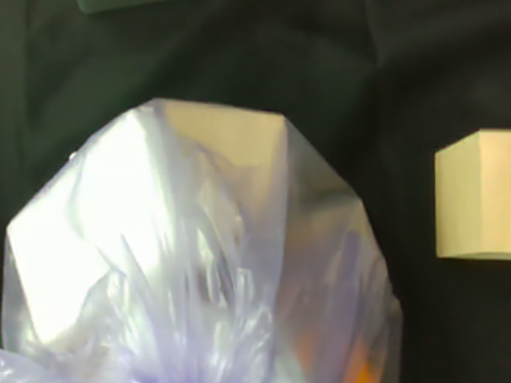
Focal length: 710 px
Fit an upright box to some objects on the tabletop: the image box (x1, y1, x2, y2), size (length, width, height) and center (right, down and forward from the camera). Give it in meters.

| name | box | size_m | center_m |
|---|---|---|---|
| wooden cube | [6, 101, 289, 345] | [0.144, 0.070, 0.135] | [-0.050, 0.007, 0.336] |

